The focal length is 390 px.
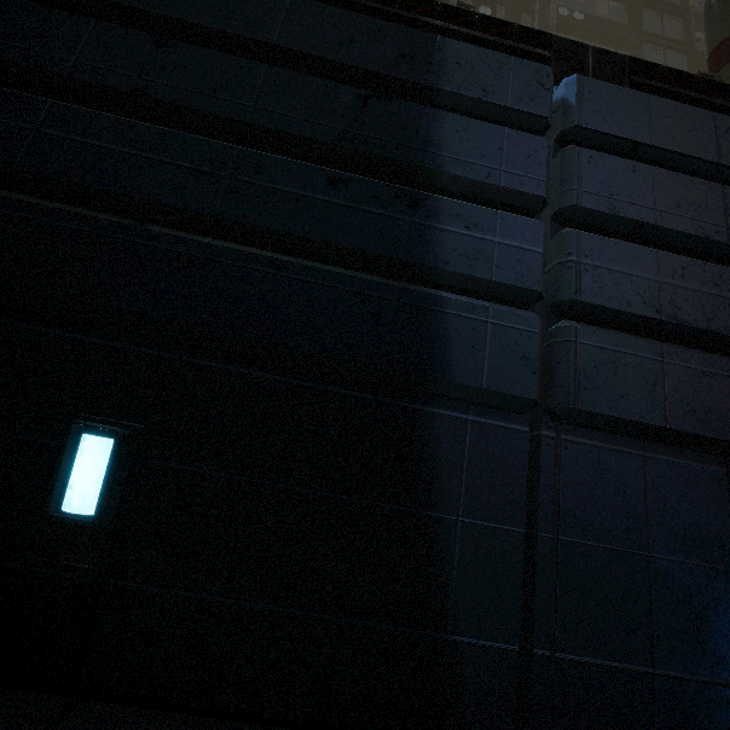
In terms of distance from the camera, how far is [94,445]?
8.07ft

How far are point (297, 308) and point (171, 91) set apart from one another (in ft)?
7.33

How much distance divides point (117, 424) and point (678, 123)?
5854mm

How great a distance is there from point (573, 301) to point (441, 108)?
2.26 meters

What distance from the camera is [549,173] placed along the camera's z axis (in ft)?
12.0

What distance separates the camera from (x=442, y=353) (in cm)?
294

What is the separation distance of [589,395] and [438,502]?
1.43m

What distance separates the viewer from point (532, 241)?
131 inches

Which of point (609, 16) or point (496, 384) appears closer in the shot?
point (496, 384)

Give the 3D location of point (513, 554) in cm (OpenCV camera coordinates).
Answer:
(107, 137, 284)

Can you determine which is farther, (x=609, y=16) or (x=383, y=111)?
(x=609, y=16)

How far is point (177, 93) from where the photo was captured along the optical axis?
10.5 feet

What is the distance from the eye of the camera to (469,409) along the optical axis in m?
3.08

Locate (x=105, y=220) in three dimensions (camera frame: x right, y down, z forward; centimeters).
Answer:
(-193, -108, 282)

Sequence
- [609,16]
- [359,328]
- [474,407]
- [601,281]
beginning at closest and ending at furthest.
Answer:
[359,328] → [474,407] → [601,281] → [609,16]

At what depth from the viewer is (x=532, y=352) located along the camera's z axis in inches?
120

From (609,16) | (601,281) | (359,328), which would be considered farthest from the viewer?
(609,16)

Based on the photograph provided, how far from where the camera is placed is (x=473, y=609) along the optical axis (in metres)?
2.71

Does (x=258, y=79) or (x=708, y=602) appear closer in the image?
(x=708, y=602)

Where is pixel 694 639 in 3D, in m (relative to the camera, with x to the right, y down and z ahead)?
(2.38, 1.99, 2.88)

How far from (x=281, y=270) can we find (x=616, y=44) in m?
29.3

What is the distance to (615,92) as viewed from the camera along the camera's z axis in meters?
3.98

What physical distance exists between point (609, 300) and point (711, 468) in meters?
1.60
